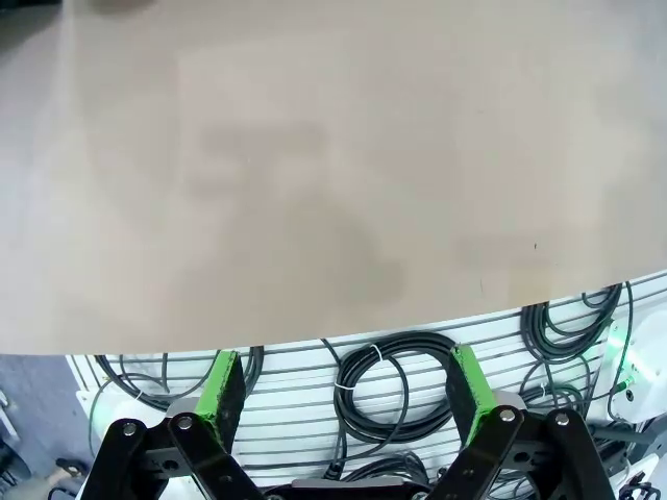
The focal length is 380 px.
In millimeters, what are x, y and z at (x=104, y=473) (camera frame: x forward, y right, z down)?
(70, -58, 51)

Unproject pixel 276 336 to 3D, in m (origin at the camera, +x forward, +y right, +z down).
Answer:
(0.286, -0.049, 0.055)

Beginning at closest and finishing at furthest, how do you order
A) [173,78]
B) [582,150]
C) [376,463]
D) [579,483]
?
[579,483] < [173,78] < [582,150] < [376,463]

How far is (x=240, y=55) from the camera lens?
21.8 centimetres

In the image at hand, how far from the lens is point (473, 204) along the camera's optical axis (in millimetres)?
263

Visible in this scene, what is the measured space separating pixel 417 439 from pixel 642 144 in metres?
0.468

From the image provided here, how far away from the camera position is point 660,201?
0.273 meters

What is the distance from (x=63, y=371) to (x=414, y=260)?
1.578m

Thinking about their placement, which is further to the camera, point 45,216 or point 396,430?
point 396,430

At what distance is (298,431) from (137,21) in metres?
0.513

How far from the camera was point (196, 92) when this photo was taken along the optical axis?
0.223 m

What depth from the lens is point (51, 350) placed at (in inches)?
10.97

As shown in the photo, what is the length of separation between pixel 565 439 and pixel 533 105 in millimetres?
248

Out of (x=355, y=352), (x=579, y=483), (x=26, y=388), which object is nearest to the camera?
(x=579, y=483)

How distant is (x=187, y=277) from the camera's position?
0.265 meters

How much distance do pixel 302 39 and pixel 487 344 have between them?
0.421 metres

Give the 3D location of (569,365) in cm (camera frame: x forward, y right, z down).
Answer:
(48.8, 35.3, 15.2)

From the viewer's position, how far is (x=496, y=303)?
29.0 centimetres

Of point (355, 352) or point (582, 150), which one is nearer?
point (582, 150)

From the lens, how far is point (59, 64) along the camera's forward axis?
20.1 cm

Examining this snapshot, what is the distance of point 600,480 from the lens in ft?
0.208

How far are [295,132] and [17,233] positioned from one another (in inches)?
10.27

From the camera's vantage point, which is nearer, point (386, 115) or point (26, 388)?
point (386, 115)
